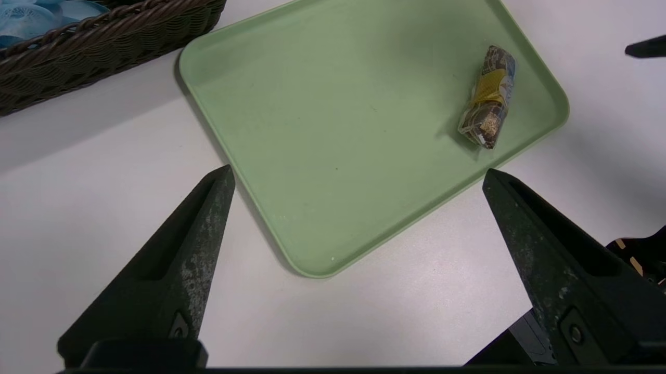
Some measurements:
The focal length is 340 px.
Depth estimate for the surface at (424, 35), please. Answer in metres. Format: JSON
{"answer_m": 0.394}
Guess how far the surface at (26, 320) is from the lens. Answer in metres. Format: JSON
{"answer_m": 0.268}
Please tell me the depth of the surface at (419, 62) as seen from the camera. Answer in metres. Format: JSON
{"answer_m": 0.383}
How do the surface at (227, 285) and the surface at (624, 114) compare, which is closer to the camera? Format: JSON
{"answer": "surface at (227, 285)"}
